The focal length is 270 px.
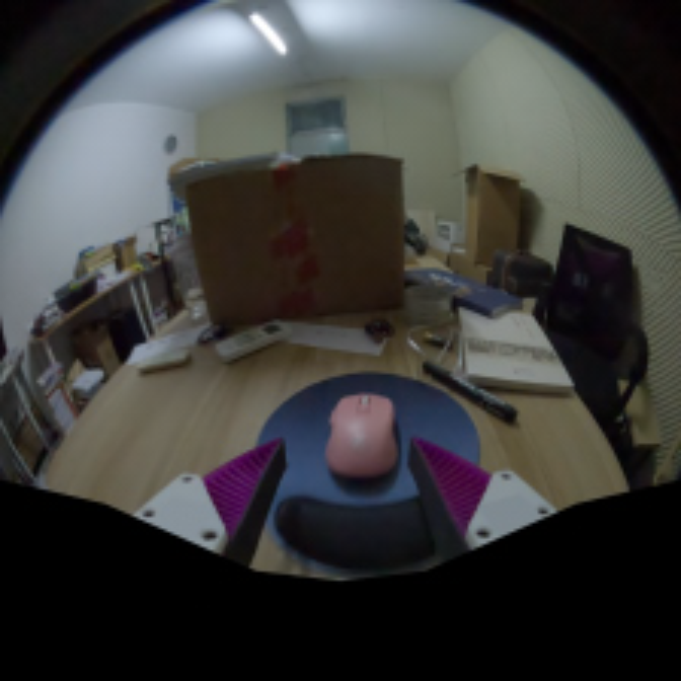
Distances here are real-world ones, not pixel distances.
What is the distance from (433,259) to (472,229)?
1.308 metres

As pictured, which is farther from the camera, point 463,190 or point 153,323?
point 463,190

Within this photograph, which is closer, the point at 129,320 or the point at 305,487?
the point at 305,487

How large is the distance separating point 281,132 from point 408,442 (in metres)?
4.203

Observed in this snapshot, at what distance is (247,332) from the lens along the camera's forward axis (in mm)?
463

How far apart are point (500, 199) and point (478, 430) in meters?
2.056

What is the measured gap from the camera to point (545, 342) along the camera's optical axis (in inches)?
14.25

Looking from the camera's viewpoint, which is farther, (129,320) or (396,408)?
(129,320)

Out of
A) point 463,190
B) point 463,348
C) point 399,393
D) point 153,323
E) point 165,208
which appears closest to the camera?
point 399,393

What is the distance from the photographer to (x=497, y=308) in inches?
18.01

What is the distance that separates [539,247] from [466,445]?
2077 millimetres

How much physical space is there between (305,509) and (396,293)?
0.451 m

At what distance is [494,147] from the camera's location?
1.814 metres

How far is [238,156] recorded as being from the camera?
10.106 ft

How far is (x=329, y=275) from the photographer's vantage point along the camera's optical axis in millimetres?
500

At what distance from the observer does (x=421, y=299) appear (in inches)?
18.56

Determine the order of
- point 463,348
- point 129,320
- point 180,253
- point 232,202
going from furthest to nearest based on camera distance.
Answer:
point 129,320
point 180,253
point 232,202
point 463,348

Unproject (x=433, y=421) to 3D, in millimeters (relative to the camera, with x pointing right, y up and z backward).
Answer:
(100, -88, -268)

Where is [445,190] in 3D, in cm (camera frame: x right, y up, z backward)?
(148.4, 213.1, -313.7)

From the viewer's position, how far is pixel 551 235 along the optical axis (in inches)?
52.13

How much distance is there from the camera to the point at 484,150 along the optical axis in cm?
202.7

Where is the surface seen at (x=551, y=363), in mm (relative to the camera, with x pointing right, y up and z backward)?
(322, -36, -308)

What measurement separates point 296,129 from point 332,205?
375.7 cm
